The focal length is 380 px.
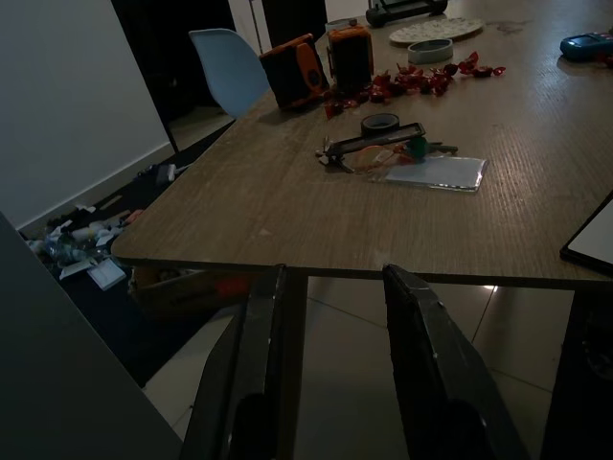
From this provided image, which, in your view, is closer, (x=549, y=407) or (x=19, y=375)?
(x=19, y=375)

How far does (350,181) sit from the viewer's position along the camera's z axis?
1.309 feet

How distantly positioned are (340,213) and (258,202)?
9.1 cm

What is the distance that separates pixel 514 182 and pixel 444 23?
0.690m

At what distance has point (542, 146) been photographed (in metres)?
0.385

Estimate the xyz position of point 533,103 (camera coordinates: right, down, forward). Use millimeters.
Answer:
(267, -152, 467)

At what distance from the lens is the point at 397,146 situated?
1.339 feet

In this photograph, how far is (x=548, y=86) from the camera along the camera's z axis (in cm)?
50.0

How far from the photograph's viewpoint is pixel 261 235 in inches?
13.80

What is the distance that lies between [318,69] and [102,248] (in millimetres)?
1332

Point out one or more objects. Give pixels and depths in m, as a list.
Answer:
- keys [383, 148]: 0.408 m

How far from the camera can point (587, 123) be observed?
40.5 cm

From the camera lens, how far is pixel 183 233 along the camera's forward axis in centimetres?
37.5

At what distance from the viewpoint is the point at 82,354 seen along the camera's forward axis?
440mm

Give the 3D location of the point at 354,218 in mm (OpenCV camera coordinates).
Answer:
(39, -10, 345)

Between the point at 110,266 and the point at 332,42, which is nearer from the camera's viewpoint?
the point at 332,42

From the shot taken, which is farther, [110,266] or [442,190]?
[110,266]

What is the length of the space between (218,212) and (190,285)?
2.677 feet
